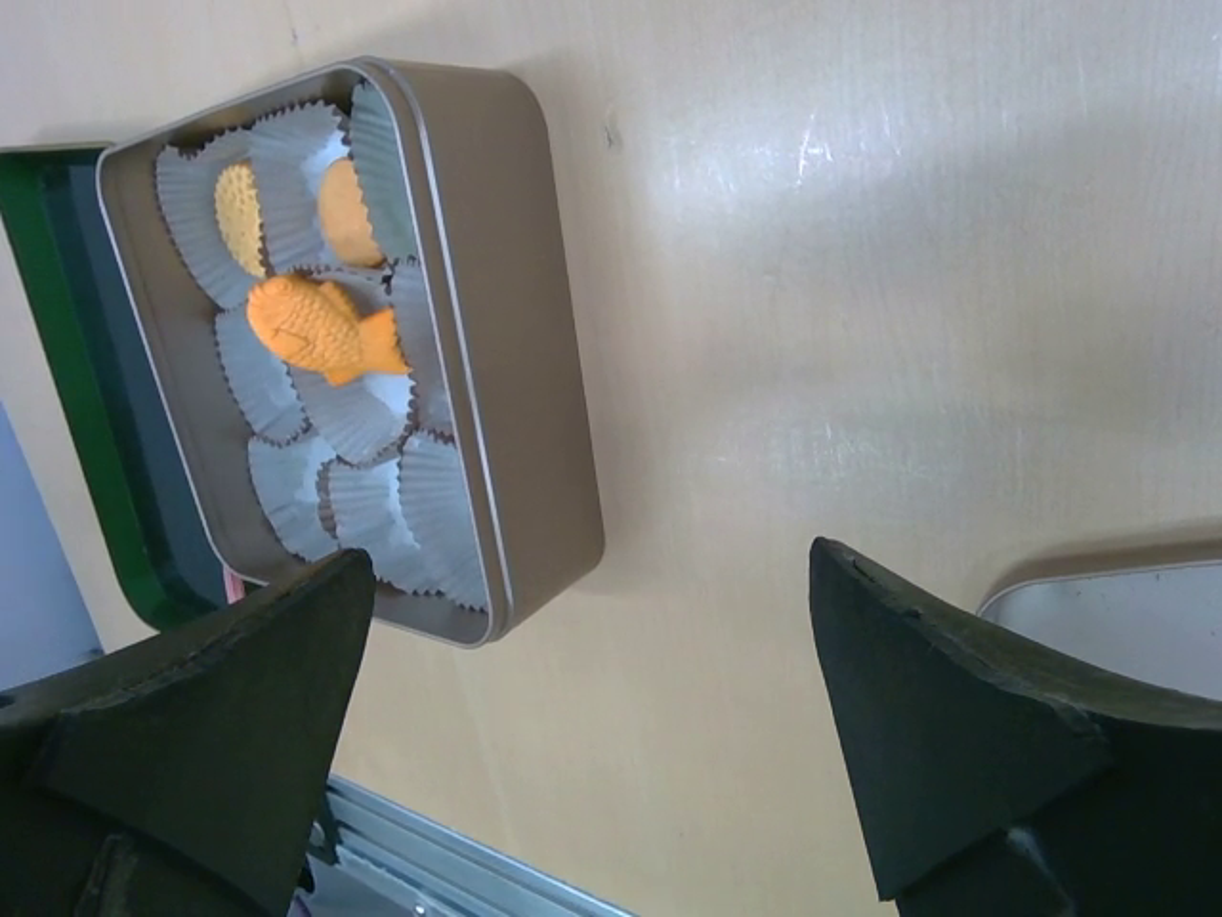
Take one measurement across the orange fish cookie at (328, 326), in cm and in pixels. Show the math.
Real span ≈ 3.2 cm
Edge pixels: (309, 369), (343, 294)
Span in pixels = √((343 - 309)² + (369 - 294)²) = 82 px
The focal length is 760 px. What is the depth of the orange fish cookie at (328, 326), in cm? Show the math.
Distance = focal length × real span / span in pixels = 760 × 3.2 / 82 = 29.7 cm
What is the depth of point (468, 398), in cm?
22.0
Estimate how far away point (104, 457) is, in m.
0.507
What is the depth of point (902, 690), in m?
0.100
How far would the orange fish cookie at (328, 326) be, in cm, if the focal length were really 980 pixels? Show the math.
Distance = focal length × real span / span in pixels = 980 × 3.2 / 82 = 38.2 cm
